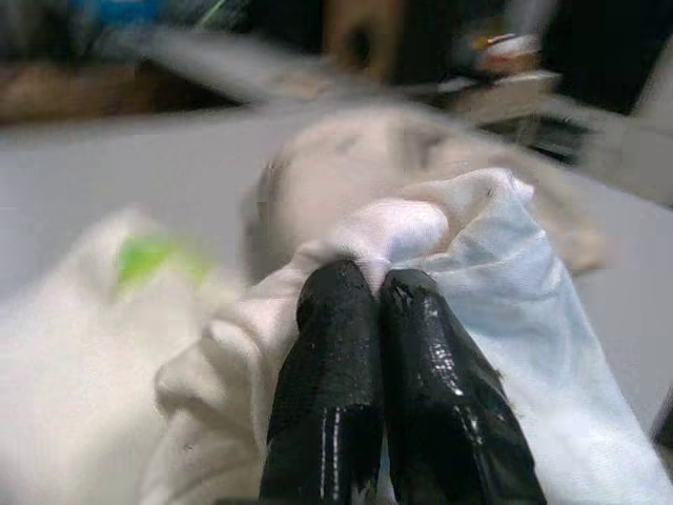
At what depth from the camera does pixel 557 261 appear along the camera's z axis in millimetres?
114

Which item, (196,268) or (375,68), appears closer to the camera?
(196,268)

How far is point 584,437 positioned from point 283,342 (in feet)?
0.262

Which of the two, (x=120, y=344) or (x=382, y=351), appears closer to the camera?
(x=382, y=351)

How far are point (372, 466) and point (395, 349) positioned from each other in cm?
1.8

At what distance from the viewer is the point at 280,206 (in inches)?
15.13

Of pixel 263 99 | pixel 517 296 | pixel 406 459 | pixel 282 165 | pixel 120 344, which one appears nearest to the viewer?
pixel 406 459

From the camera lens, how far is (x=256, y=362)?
9.7 centimetres

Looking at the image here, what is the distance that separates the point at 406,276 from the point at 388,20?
98.6 centimetres

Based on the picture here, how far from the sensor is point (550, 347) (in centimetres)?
11.5

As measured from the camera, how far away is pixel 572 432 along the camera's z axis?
4.25 inches

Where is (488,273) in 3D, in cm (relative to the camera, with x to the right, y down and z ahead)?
(3.7, 0.4, 10.6)

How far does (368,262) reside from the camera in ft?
0.309

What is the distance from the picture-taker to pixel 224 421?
10.5 cm

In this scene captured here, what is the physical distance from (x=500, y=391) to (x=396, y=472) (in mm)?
20

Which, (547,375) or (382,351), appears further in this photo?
(547,375)

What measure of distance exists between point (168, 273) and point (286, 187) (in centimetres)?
12.7

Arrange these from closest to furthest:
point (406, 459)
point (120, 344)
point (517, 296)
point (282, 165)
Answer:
point (406, 459) → point (517, 296) → point (120, 344) → point (282, 165)

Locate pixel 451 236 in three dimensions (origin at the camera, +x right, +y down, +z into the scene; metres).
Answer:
(0.030, -0.006, 0.115)

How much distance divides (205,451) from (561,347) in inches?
3.83

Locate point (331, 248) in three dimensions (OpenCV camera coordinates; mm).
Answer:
(-2, -2, 100)

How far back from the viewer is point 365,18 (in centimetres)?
96.4

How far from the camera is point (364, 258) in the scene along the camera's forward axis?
95 mm
